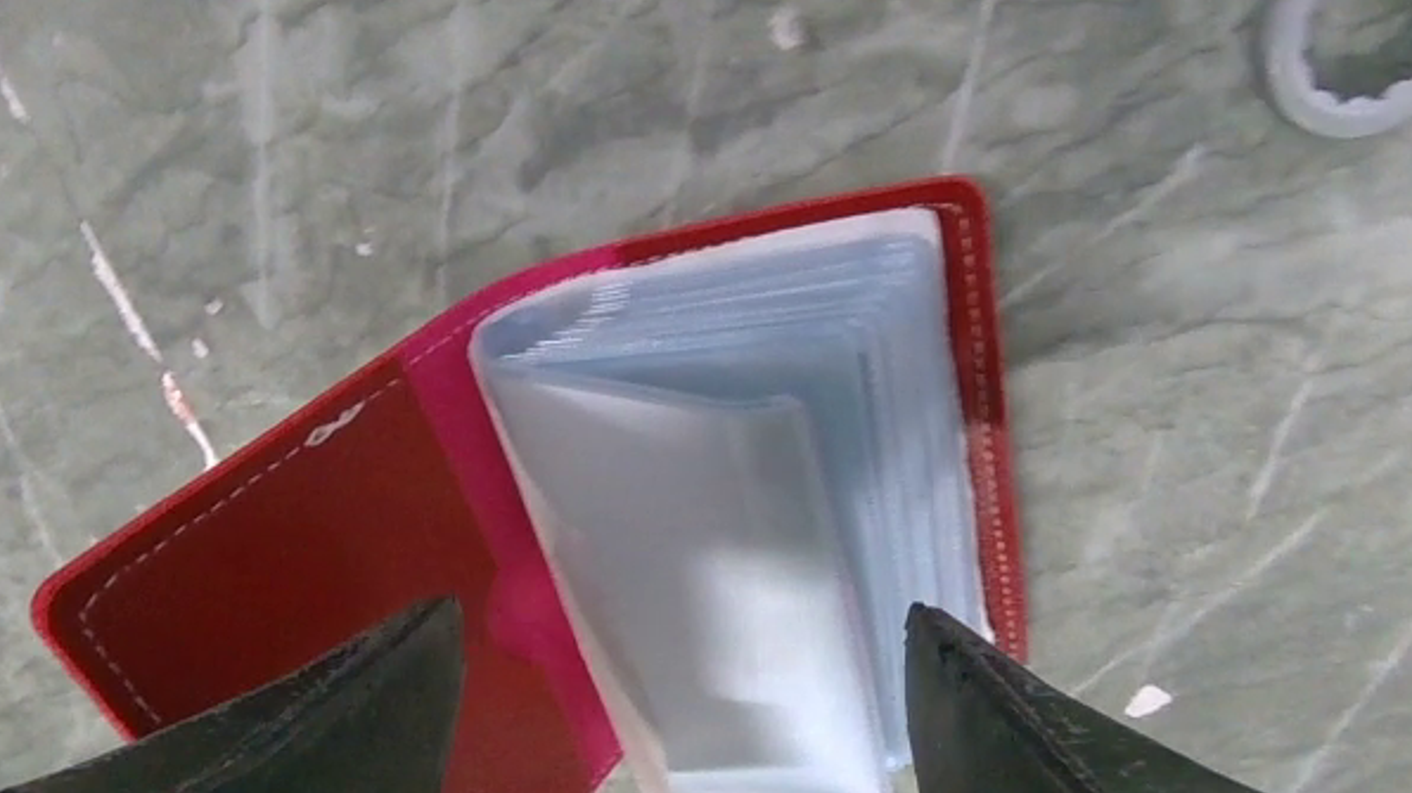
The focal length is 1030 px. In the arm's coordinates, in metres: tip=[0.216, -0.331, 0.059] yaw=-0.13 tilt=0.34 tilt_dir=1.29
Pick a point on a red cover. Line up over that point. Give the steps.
Red cover: pixel (358, 517)
Going straight down, the gripper lands at: (679, 567)
Error right in the picture ≈ -0.045 m
Error up in the picture ≈ 0.015 m
Picture right, in the arm's axes = (cos(yaw), sin(yaw)) = (cos(-0.13), sin(-0.13)) = (0.992, -0.130)
Picture up, in the arm's axes = (-sin(yaw), cos(yaw)) = (0.130, 0.992)
Move = error right * picture right + error up * picture up = -0.045 * (0.992, -0.130) + 0.015 * (0.130, 0.992) = (-0.043, 0.021) m
Target = tip + move = (0.216, -0.331) + (-0.043, 0.021) = (0.173, -0.310) m
Distance to move = sqrt((-0.043)^2 + 0.021^2) = 0.048 m
Lined up to begin with (within 0.02 m)? 0.048 >= 0.02, so no
